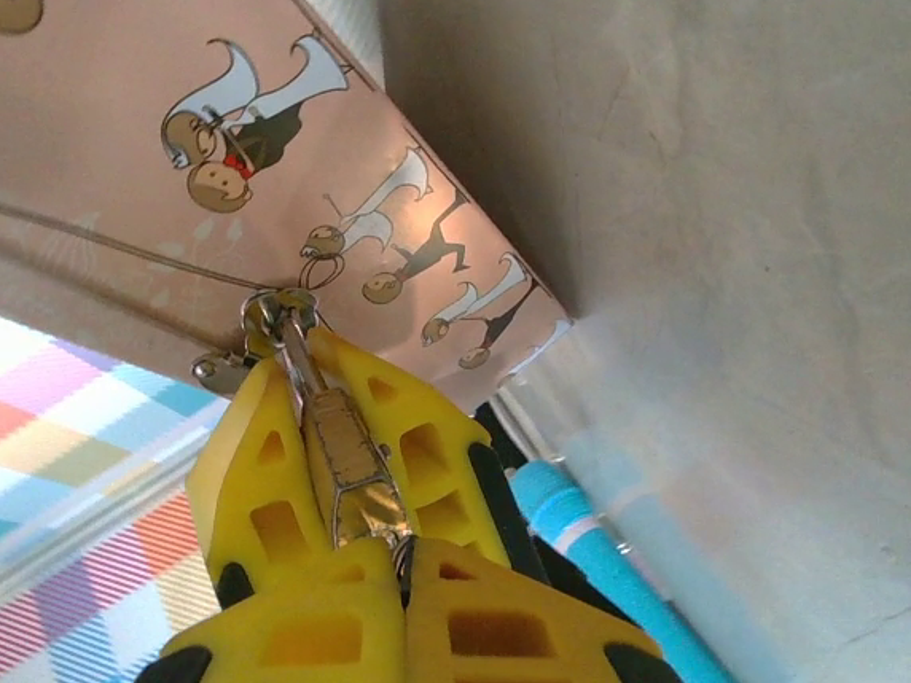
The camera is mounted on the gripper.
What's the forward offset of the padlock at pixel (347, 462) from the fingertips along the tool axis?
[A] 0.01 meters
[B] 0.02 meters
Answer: B
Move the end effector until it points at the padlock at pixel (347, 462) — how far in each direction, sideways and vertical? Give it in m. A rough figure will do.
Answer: 0.01 meters left and 0.00 meters up
